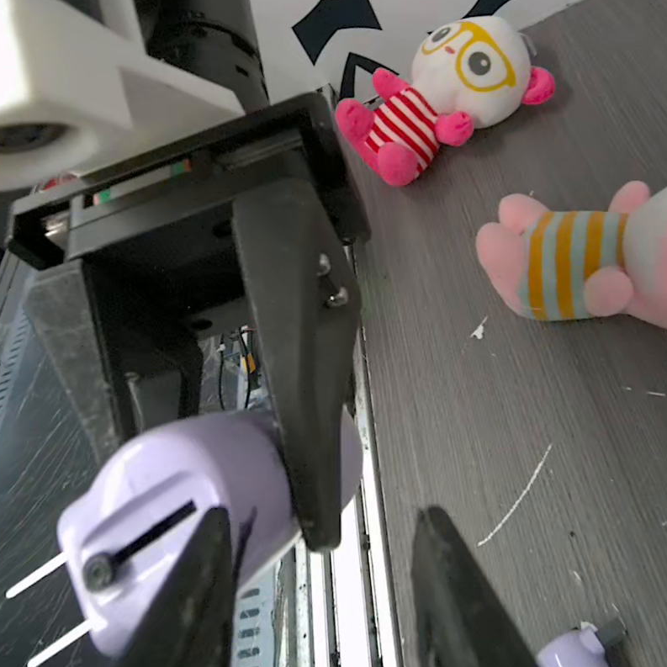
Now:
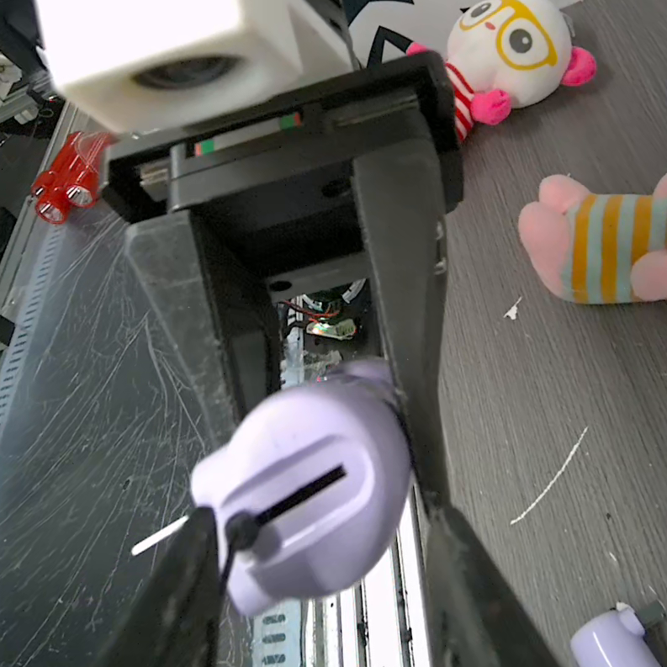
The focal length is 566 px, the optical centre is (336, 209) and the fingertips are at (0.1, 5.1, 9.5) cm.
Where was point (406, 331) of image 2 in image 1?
[283, 364]
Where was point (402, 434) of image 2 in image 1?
[280, 466]
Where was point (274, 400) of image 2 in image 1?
[137, 441]
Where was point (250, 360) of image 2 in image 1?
[156, 401]
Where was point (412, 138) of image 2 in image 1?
[287, 178]
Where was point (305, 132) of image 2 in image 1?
[194, 177]
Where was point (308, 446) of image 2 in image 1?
[160, 484]
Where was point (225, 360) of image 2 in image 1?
[116, 403]
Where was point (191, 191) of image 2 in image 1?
[85, 240]
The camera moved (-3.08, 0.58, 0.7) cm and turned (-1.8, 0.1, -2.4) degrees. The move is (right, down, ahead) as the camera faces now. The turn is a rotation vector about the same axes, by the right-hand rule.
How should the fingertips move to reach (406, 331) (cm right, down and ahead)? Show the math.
Match in image 1: (283, 364)
Lens distortion: small
Without the rotation = (283, 364) rotated by (1.8, -0.1, 2.4) degrees = (276, 343)
Parallax in x = 276 − 406 = -130 px
Pixels from centre = 276 − 336 = -60 px
Depth = (focal length × move right − pixels from centre × move ahead) ÷ parallax = (566 × (-3.08) − (-60) × 0.7) ÷ (-130) = (-1743.28 − (-42)) ÷ (-130) = -1701.28 ÷ (-130) = 13.1 cm
Right of the camera ≈ 1.6 cm
Down from the camera ≈ 2.6 cm
From the fingertips = (right, down, depth) − fingertips = (1.6, 2.6, 13.1) − (0.1, 5.1, 9.5) = (1.5, -2.5, 3.6) cm
Between the fingers? no
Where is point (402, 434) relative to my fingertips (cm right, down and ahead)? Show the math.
Match in image 1: (280, 466)
Lens distortion: small
Without the rotation = (280, 466) rotated by (1.8, -0.1, 2.4) degrees = (270, 442)
Parallax in x = 270 − 402 = -132 px
Pixels from centre = 270 − 336 = -66 px
Depth = (focal length × move right − pixels from centre × move ahead) ÷ parallax = (566 × (-3.08) − (-66) × 0.7) ÷ (-132) = (-1743.28 − (-46.2)) ÷ (-132) = -1697.08 ÷ (-132) = 12.9 cm
Right of the camera ≈ 1.5 cm
Down from the camera ≈ 4.7 cm
From the fingertips = (right, down, depth) − fingertips = (1.5, 4.7, 12.9) − (0.1, 5.1, 9.5) = (1.4, -0.4, 3.4) cm
Between the fingers? no
